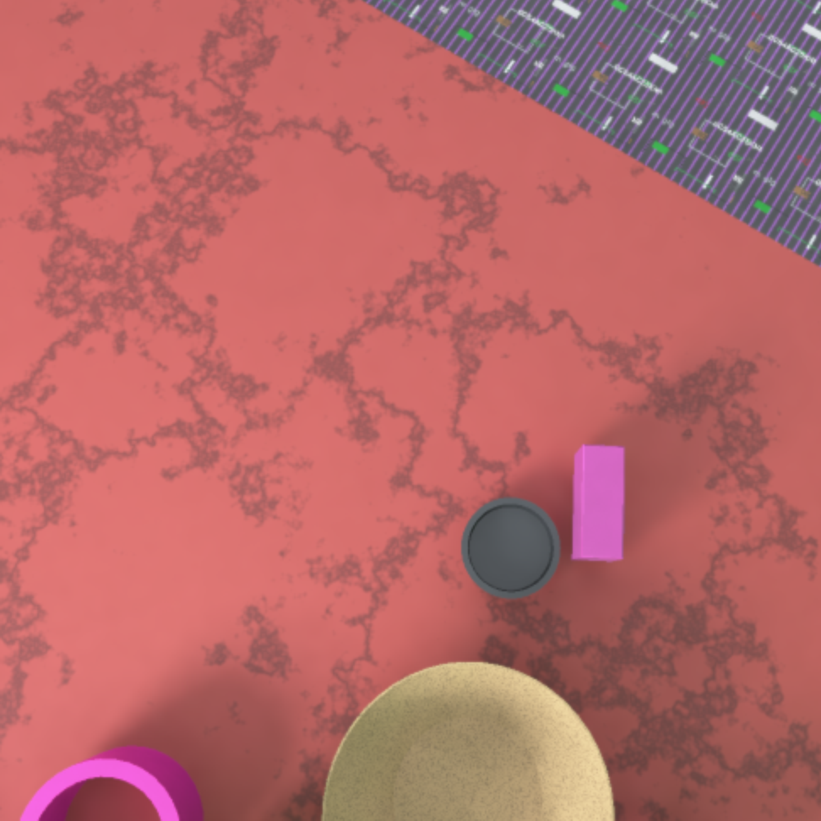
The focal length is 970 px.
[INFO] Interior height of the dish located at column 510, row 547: 0.013 m
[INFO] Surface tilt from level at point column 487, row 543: 0 degrees
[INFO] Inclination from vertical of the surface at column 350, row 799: 36 degrees
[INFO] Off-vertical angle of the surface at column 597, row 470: 90 degrees
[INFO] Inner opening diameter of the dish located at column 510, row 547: 0.055 m
